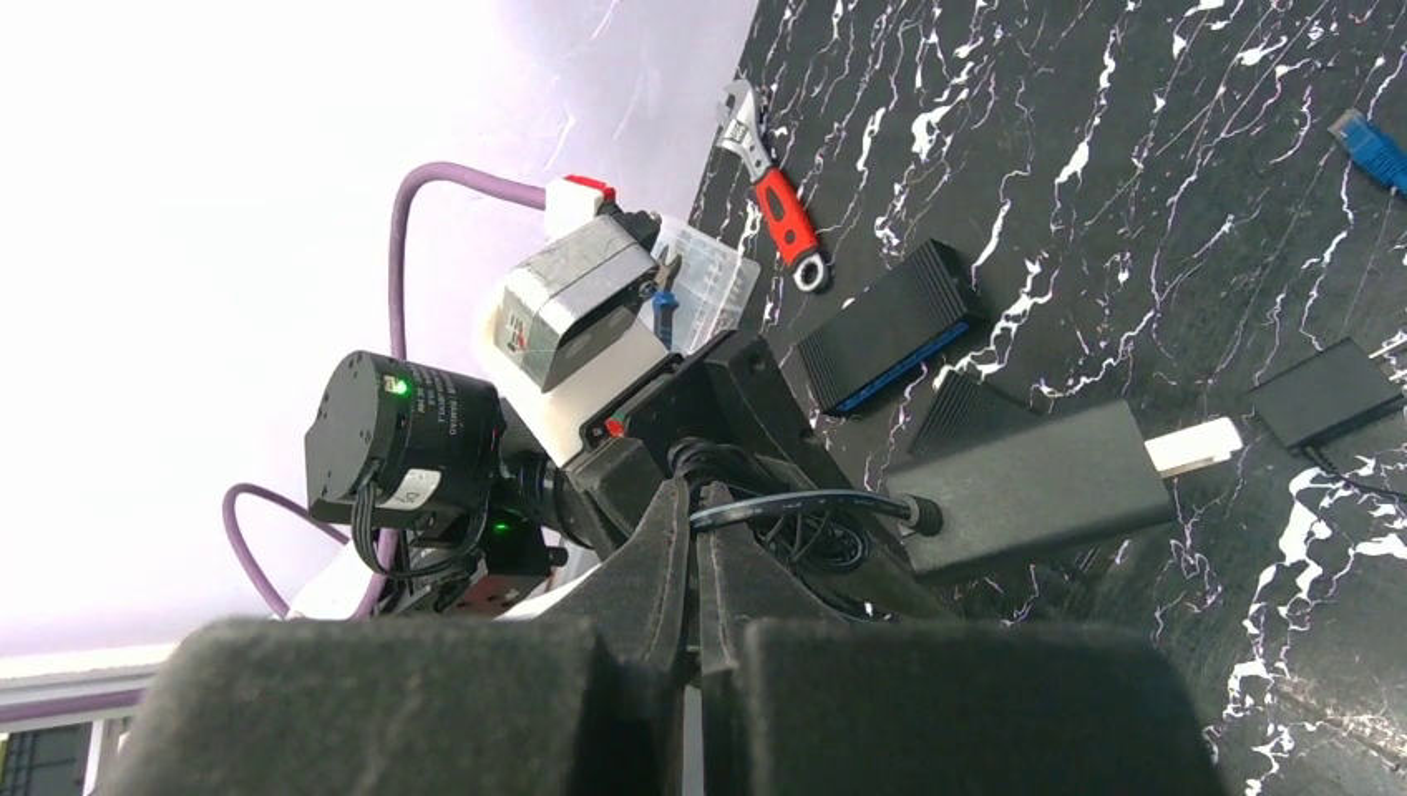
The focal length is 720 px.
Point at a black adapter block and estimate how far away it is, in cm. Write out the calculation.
Location: (1336, 393)
Edges: (1306, 360), (1347, 433)
Span in pixels = √((1347 − 1306)² + (433 − 360)²) = 84 px
Actual span ≈ 3.8 cm
Distance = focal length × actual span / span in pixels = 720 × 3.8 / 84 = 32.6 cm
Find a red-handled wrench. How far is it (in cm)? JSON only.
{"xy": [740, 136], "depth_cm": 69.3}
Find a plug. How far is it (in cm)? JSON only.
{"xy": [1374, 153], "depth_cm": 34.1}
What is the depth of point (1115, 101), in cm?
44.6
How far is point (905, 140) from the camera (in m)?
0.563
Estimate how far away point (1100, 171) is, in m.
0.448
